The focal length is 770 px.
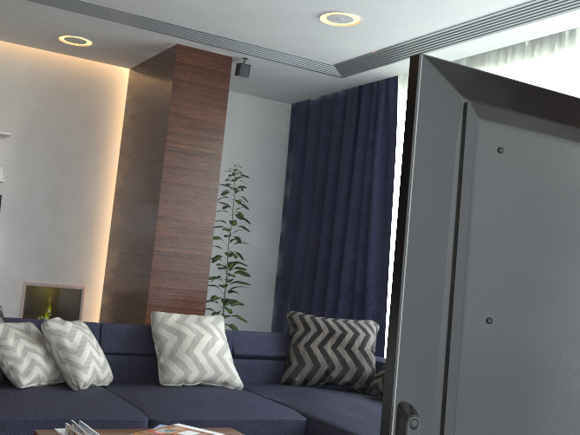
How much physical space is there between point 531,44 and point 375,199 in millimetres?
1664

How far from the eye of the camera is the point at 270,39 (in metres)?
5.19

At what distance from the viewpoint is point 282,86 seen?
6516mm

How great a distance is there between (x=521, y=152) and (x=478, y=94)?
0.31 ft

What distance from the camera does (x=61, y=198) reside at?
621 centimetres

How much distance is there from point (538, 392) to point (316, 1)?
3.68 meters

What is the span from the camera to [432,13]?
441 centimetres

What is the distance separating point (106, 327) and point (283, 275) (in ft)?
9.53

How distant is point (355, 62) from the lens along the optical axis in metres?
5.59

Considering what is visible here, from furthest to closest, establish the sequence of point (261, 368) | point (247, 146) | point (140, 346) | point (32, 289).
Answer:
point (247, 146) > point (32, 289) > point (261, 368) > point (140, 346)

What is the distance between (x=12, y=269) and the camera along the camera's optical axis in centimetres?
601

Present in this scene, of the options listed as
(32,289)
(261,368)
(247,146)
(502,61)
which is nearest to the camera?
(261,368)

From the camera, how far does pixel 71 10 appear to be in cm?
492

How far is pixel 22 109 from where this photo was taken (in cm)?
605

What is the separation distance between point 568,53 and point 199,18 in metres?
2.27

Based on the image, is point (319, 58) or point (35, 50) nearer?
point (319, 58)

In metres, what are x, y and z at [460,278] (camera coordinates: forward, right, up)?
(0.95, 0.21, -0.07)

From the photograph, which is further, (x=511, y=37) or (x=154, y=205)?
(x=154, y=205)

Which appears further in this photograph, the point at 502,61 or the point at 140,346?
the point at 502,61

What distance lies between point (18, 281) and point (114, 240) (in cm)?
82

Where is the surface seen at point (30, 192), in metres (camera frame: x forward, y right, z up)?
(6.08, -2.09, 0.20)

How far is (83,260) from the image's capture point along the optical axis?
630 centimetres

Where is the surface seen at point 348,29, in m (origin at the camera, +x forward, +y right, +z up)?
(4.84, 0.37, 1.19)
